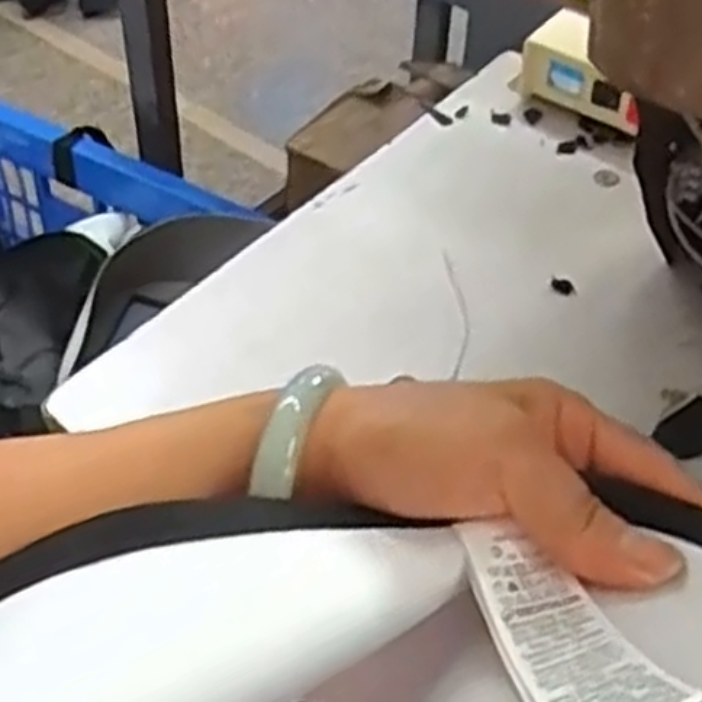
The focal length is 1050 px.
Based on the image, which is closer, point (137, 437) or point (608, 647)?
point (608, 647)

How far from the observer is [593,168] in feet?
2.030

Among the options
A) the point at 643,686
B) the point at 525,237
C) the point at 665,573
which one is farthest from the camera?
the point at 525,237

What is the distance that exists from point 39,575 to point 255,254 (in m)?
0.305

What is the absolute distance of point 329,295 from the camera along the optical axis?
1.873 feet

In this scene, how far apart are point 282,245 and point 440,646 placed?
30.1 centimetres

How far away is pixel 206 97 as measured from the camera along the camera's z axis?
6.357 ft

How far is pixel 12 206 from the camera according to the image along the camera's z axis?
1179 millimetres

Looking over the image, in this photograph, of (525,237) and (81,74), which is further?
(81,74)

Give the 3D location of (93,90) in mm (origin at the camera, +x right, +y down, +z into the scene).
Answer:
(-460, -465, 1831)

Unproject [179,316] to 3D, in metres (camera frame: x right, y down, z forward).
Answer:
(-0.088, -0.018, 0.534)

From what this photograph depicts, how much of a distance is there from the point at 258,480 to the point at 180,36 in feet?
6.561

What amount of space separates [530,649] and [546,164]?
1.283 ft

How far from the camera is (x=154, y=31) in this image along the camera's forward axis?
1045mm

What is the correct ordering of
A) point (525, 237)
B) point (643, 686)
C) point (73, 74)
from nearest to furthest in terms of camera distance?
point (643, 686) → point (525, 237) → point (73, 74)

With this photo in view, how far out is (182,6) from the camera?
6.911 ft

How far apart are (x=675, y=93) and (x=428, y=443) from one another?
12.0 cm

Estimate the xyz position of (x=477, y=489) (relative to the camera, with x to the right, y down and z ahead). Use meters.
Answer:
(0.036, 0.039, 0.306)

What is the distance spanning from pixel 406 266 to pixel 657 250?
135 millimetres

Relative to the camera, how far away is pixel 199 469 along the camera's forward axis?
311 millimetres

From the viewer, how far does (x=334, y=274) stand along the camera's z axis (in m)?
0.575

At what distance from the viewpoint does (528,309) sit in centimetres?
54.7
